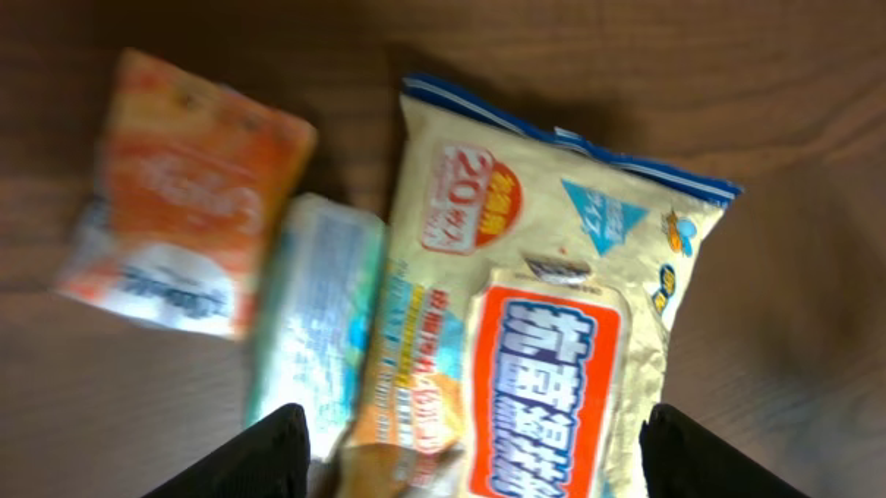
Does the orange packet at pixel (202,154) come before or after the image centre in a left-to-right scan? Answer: before
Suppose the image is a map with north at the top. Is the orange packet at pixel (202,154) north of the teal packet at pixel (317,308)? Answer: yes
